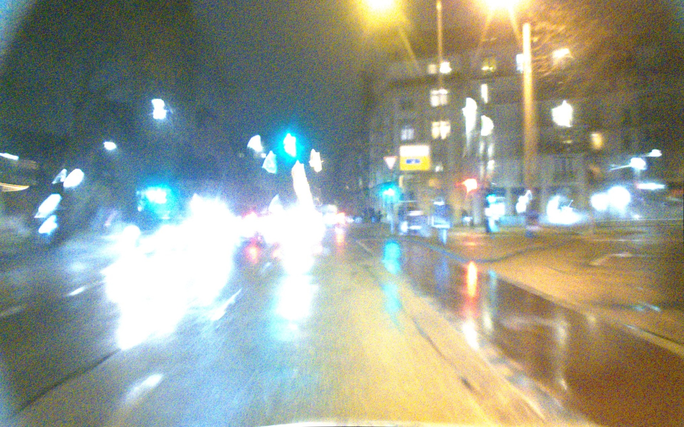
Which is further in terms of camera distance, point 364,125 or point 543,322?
point 364,125

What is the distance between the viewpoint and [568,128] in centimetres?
6113

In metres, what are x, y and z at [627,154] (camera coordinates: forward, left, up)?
(62.64, -30.46, 5.72)

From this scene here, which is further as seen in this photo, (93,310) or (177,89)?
(177,89)

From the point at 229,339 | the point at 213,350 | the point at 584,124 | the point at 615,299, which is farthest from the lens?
the point at 584,124

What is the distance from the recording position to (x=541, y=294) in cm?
1042

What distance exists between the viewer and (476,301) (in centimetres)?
936

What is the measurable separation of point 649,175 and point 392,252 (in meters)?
40.1

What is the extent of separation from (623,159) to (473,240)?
153ft

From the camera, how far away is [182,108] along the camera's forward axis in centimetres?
4060

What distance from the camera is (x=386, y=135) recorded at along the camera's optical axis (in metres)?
35.7

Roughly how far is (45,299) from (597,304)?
9928mm

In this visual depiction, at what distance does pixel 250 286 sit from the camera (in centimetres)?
1144

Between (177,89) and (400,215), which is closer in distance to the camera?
(400,215)

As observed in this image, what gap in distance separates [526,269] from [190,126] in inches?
1270

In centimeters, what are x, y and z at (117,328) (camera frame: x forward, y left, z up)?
(755, 302, -149)

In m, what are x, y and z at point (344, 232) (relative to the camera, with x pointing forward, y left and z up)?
(38.99, 0.19, -1.48)

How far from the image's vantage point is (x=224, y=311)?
8.59 meters

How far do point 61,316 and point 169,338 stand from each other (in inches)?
110

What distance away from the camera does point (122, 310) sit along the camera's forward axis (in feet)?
30.4

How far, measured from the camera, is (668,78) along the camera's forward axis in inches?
2423

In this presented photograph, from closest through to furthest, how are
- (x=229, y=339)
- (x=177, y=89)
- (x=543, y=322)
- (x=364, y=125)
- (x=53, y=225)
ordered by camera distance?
1. (x=229, y=339)
2. (x=543, y=322)
3. (x=364, y=125)
4. (x=53, y=225)
5. (x=177, y=89)

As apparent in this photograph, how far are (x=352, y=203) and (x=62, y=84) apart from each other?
17474 mm
